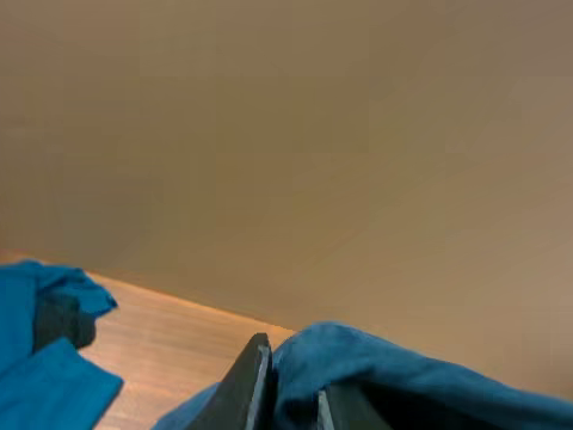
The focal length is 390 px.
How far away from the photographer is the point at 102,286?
2.216ft

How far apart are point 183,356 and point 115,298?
0.554 ft

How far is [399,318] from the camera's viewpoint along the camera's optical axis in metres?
0.672

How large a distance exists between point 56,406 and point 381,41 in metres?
0.607

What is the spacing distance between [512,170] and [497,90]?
0.112 m

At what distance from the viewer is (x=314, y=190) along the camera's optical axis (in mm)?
559

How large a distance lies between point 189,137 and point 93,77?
0.470 ft

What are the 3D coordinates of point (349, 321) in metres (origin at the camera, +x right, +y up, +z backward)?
(0.112, -0.192, -0.693)

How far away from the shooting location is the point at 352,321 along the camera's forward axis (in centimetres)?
69.2

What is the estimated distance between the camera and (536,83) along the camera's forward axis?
444 millimetres

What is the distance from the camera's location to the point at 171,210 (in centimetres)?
61.1

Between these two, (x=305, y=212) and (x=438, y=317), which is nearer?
(x=305, y=212)

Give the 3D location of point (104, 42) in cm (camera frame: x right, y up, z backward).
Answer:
(-22.8, 21.6, -48.7)

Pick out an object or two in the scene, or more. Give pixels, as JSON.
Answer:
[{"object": "garment", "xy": [412, 370]}]

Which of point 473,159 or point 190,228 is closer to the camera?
point 473,159

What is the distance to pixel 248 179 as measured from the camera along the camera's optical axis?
1.849 feet

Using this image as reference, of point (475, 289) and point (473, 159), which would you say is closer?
point (473, 159)

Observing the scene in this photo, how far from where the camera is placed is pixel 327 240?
603 mm
